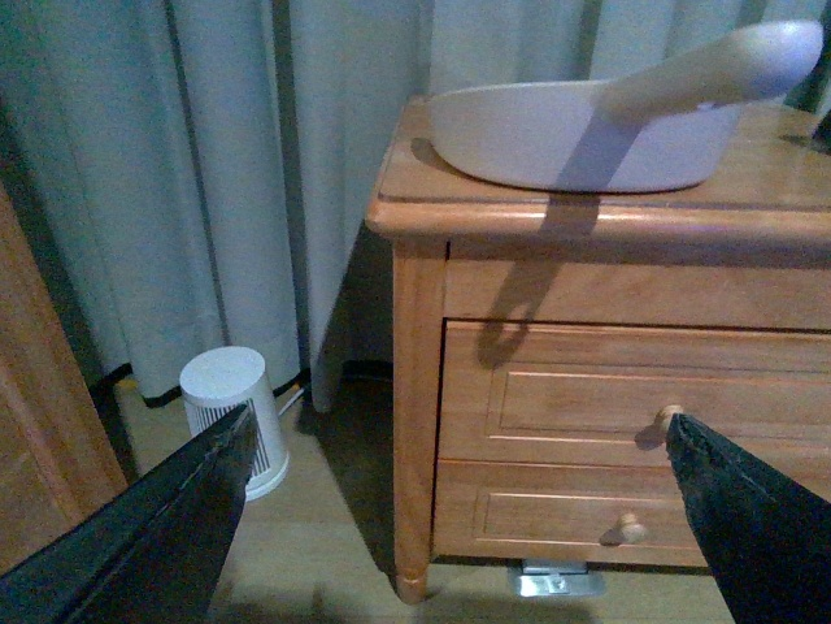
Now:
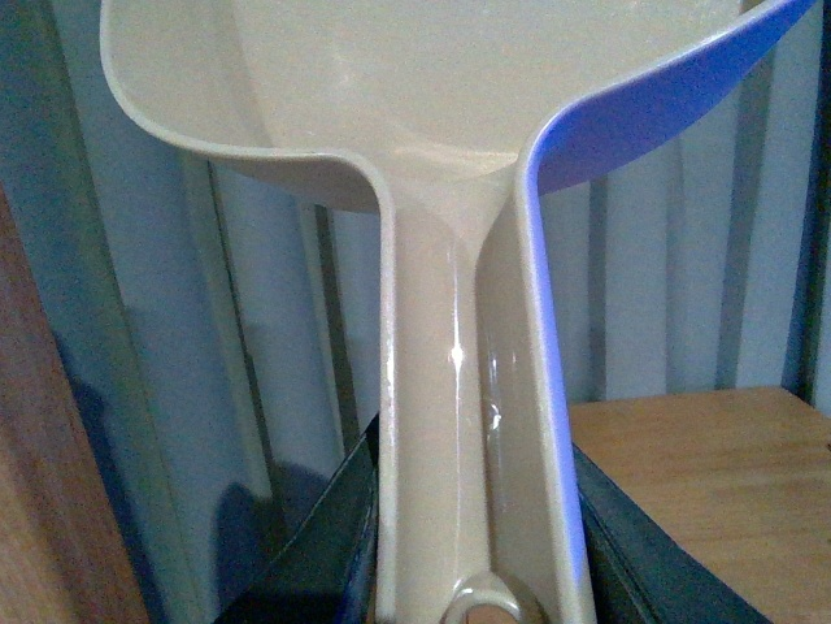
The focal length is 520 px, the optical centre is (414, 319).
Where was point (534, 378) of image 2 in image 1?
moved
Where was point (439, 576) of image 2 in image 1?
moved
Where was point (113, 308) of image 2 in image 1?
out of view
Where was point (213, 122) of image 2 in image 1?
out of view
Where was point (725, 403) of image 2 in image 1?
hidden
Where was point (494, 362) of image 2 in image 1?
moved
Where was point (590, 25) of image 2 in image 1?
out of view
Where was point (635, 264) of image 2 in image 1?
[629, 31]
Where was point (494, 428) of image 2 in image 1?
moved
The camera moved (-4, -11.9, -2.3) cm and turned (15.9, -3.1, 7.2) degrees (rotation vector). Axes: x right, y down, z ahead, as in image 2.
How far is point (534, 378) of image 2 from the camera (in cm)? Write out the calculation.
In image 1: it moved, so can't triangulate
Depth ≈ 7.6 cm
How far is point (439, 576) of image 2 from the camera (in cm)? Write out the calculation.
In image 1: it moved, so can't triangulate
Depth ≈ 8.0 cm
